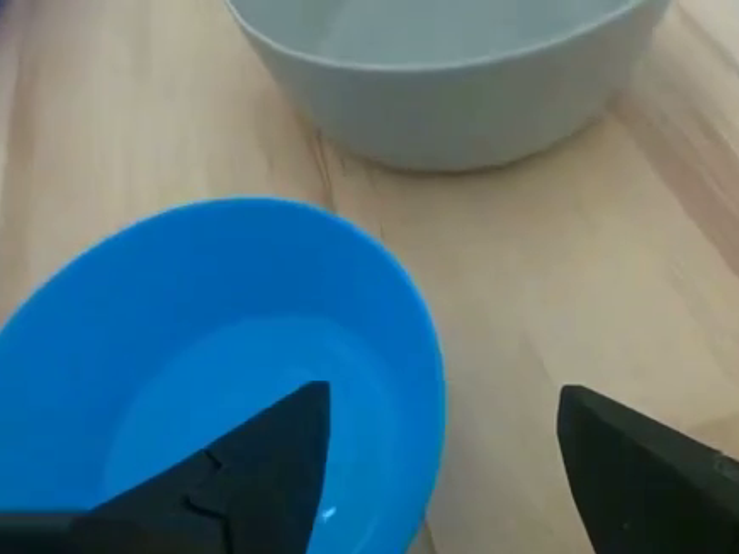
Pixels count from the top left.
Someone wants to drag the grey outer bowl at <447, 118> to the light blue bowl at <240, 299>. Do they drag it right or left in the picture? left
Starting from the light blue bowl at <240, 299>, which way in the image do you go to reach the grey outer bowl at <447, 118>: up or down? up
